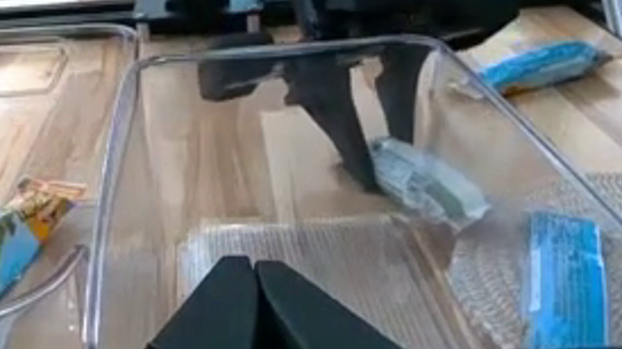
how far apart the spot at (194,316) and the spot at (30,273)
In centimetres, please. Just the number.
32.4
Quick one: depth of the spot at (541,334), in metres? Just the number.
0.306
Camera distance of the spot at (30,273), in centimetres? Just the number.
37.4
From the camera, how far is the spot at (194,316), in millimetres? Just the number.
82
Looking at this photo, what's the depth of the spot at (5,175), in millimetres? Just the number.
463
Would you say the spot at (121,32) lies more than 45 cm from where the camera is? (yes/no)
Yes.
